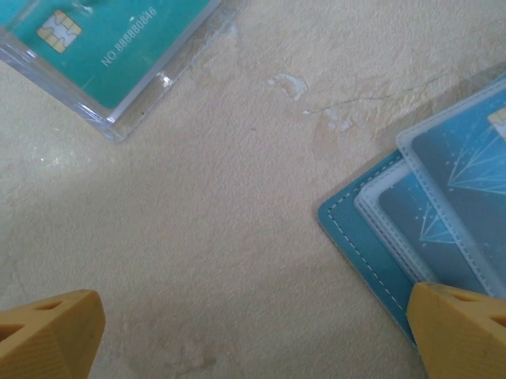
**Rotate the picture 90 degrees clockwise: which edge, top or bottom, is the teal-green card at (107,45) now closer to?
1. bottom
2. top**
2

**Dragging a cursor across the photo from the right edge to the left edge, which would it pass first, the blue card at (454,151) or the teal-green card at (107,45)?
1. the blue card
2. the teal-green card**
1

